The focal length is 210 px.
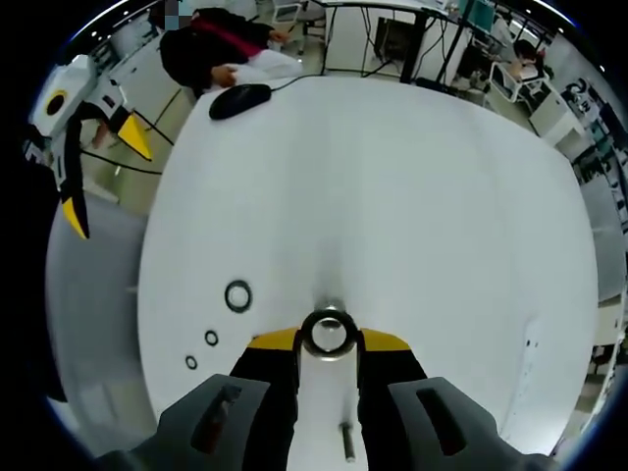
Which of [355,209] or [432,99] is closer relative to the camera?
[355,209]

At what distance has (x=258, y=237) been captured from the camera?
0.221m

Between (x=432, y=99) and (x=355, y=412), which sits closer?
(x=355, y=412)

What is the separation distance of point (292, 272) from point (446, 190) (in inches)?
8.57

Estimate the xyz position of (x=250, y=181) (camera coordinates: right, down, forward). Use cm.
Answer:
(-8.8, -7.4, 24.0)

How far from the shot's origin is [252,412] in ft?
0.137

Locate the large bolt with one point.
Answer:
[347,443]

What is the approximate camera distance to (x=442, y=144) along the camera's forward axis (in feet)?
0.831

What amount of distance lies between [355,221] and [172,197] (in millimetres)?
255

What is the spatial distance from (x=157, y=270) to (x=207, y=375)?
0.149m

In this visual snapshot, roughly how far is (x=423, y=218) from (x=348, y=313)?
0.137 metres

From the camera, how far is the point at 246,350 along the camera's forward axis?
0.078m

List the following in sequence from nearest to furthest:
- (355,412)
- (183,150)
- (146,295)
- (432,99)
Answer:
1. (355,412)
2. (146,295)
3. (183,150)
4. (432,99)

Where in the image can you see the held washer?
(305,334)

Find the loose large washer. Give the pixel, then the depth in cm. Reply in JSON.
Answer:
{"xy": [237, 296], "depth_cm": 20.4}

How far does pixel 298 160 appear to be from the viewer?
0.246m

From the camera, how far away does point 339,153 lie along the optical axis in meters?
0.248

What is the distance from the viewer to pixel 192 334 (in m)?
0.192

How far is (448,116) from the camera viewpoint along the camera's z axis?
10.74 inches

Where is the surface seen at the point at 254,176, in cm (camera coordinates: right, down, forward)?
(-8.3, -8.1, 24.2)
